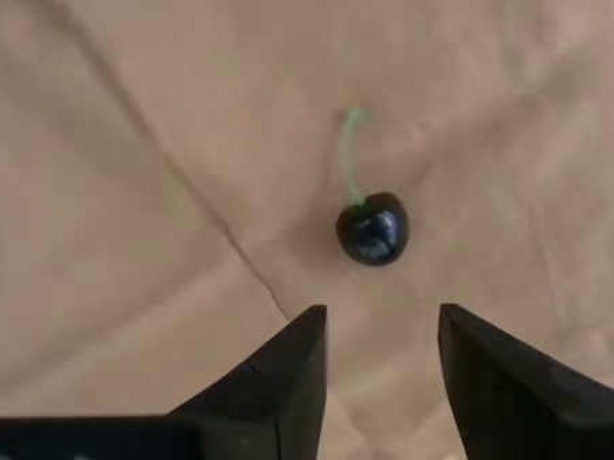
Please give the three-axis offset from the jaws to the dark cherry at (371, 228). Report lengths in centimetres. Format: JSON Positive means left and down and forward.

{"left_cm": 0.2, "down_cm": -0.9, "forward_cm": 4.8}

